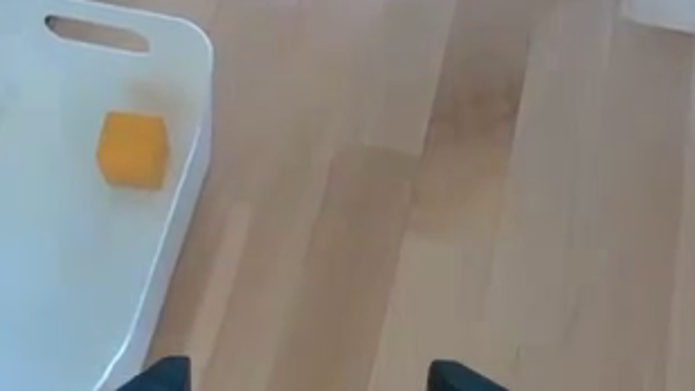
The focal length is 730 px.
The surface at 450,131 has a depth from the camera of 439mm.
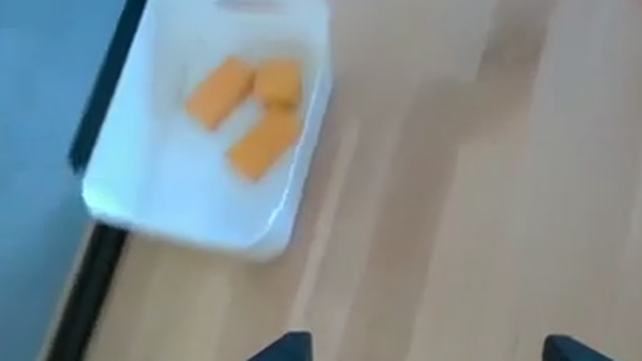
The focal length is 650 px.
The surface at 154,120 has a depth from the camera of 552mm.
